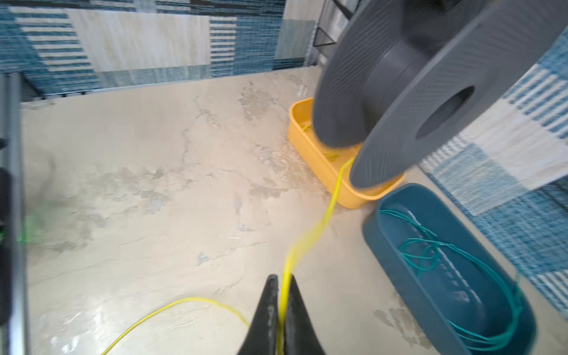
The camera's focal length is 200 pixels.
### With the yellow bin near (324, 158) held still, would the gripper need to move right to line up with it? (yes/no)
Yes

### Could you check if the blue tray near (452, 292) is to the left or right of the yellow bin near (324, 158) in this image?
Right

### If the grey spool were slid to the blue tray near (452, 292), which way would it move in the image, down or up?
Down

